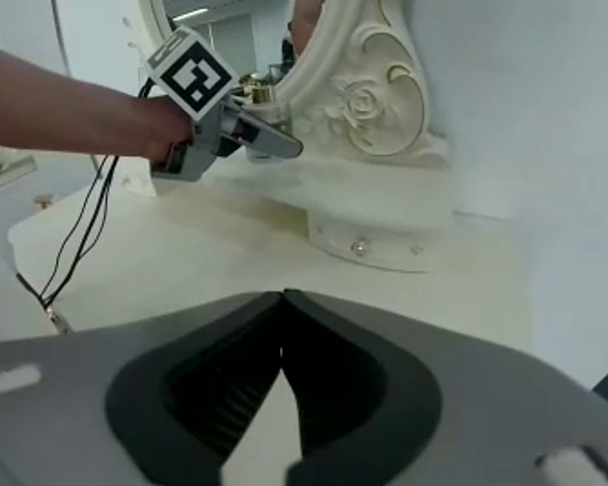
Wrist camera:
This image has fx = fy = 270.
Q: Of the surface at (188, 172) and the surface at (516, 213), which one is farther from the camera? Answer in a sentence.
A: I think the surface at (516, 213).
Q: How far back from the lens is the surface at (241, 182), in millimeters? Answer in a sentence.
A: I'd estimate 423 mm.
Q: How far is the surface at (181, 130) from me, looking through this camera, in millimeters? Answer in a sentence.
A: I'd estimate 271 mm.
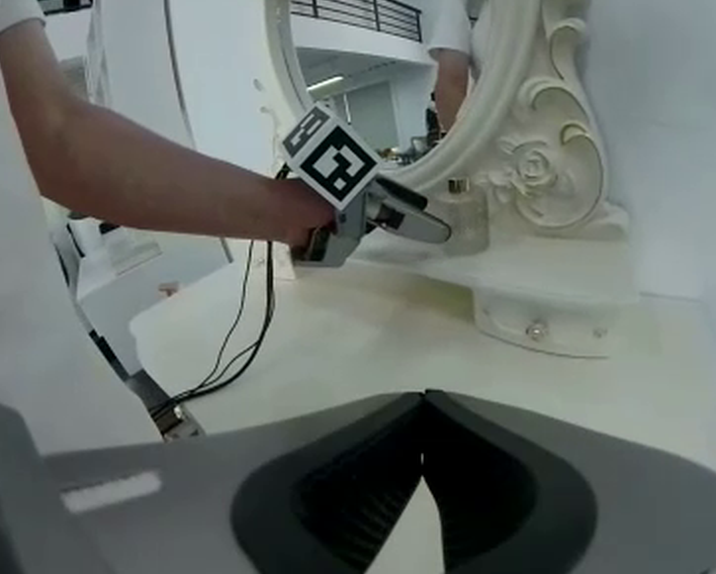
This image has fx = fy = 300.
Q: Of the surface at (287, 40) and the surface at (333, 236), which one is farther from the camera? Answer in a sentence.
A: I think the surface at (287, 40).
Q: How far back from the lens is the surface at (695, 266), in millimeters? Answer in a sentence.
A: I'd estimate 227 mm.
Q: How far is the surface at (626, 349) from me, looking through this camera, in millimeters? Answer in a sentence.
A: I'd estimate 258 mm.
